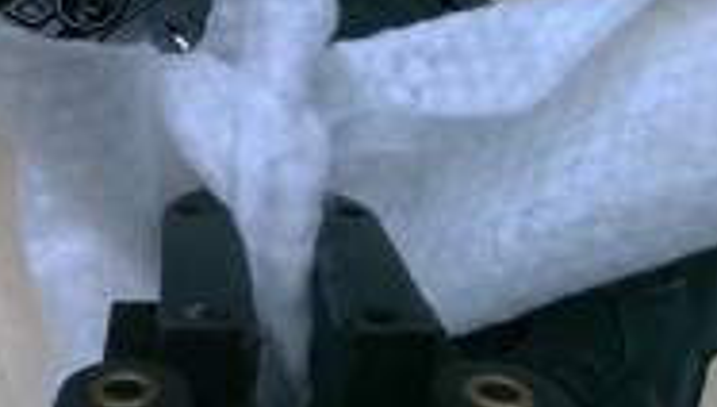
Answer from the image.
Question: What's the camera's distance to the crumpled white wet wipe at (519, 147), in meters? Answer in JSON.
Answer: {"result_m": 0.109}

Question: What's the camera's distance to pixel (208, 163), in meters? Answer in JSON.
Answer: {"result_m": 0.096}

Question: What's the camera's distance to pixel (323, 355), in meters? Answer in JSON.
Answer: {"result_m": 0.082}

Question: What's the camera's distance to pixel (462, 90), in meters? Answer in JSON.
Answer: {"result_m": 0.108}

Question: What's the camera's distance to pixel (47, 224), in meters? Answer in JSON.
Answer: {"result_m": 0.108}

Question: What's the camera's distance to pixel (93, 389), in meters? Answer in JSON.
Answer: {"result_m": 0.065}

